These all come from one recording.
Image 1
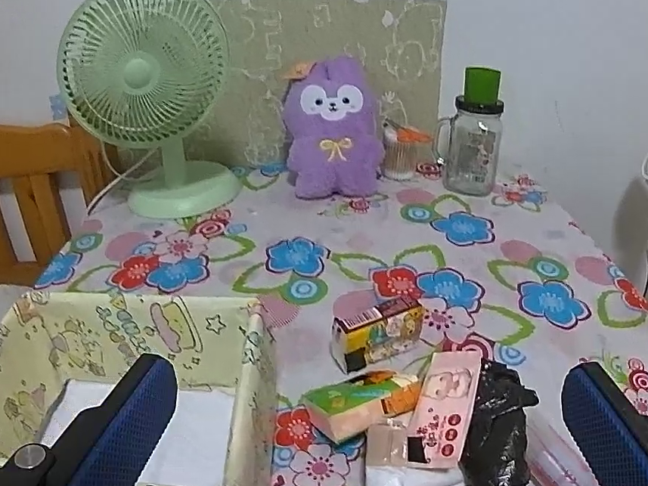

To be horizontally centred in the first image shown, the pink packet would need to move left.
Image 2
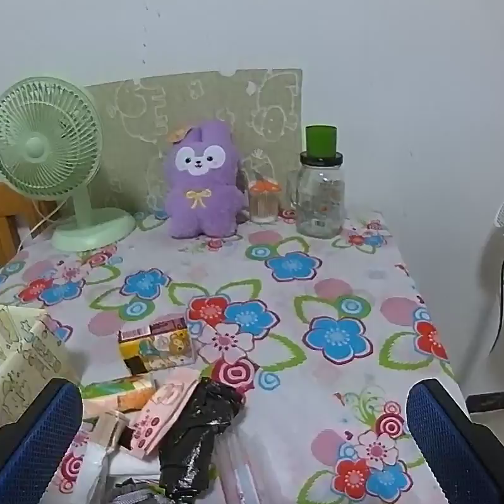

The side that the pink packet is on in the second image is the left.
